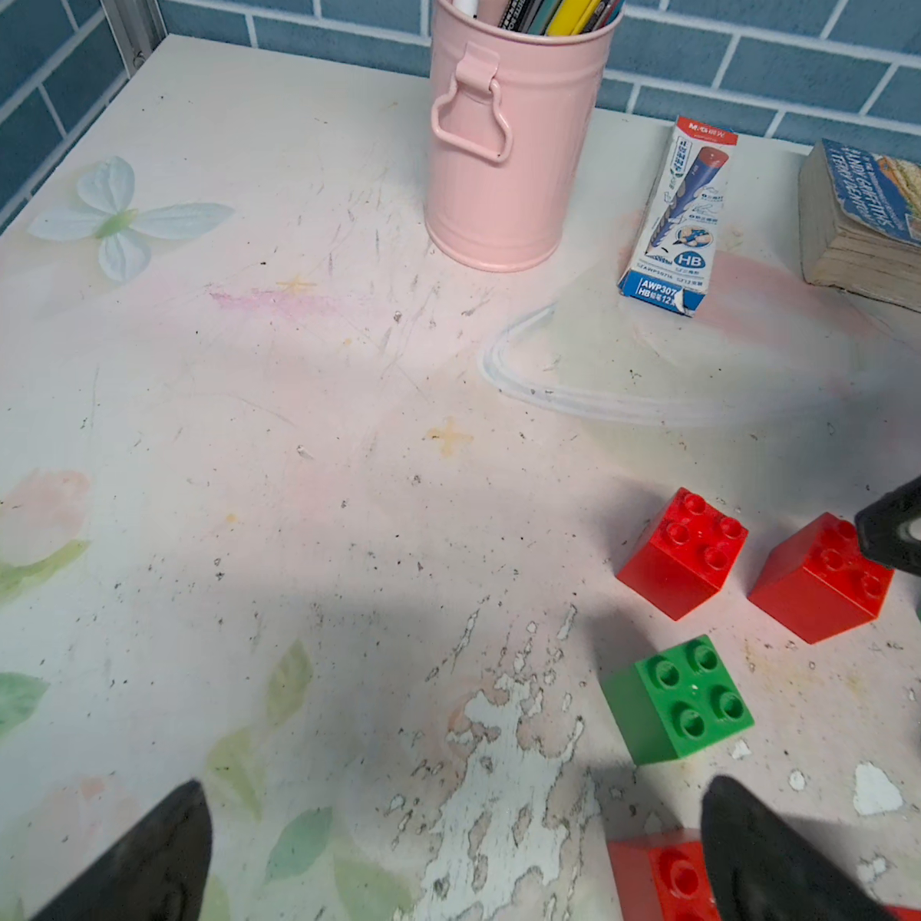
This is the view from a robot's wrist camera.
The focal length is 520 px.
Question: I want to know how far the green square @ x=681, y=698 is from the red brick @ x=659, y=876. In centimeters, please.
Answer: 5.1 cm

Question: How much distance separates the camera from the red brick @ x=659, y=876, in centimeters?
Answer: 15.9 cm

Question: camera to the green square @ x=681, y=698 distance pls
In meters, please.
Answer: 0.183 m

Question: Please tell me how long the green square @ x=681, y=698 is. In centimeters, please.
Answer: 4.5 cm

